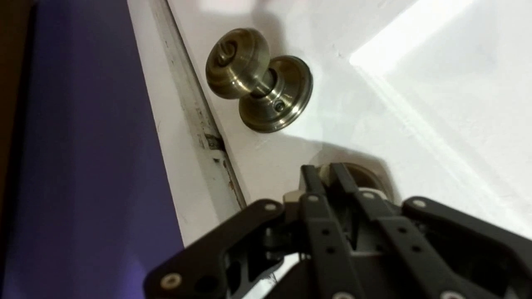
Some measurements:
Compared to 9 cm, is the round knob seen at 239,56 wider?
No

